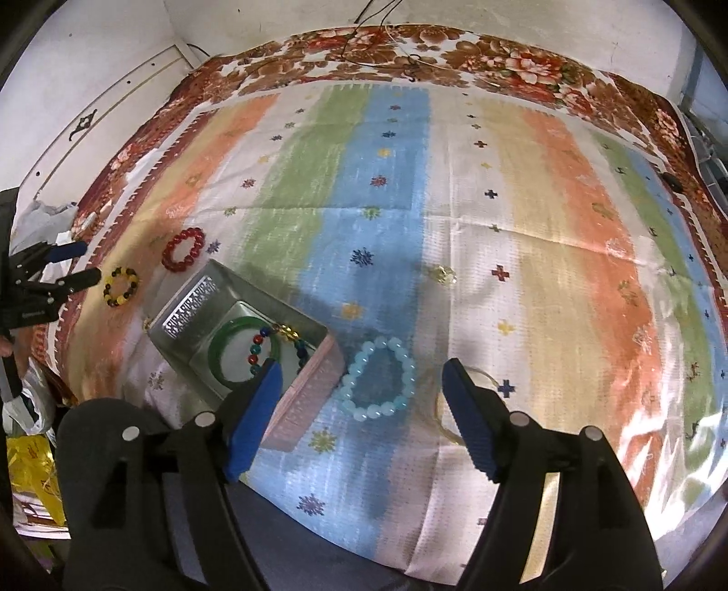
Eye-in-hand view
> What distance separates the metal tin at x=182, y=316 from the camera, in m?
0.217
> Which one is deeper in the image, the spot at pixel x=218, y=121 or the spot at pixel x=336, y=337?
spot at pixel x=218, y=121
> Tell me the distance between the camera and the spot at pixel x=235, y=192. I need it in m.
0.357
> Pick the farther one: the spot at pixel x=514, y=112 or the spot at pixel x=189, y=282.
spot at pixel x=514, y=112
